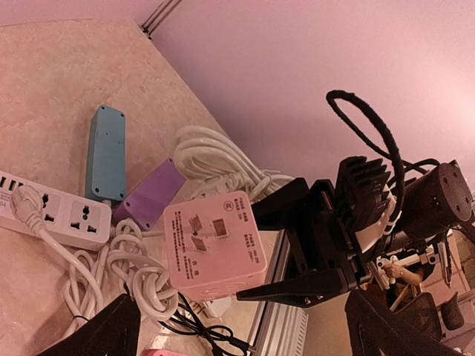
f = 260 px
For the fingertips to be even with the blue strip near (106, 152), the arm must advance 252 mm.
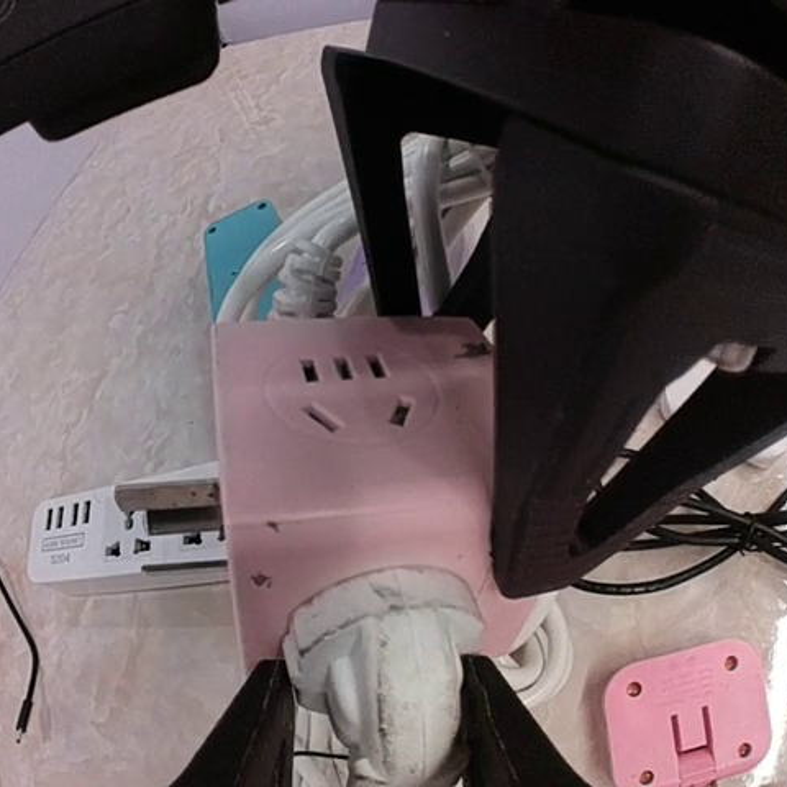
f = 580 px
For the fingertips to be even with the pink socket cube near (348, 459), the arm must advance 9 mm.
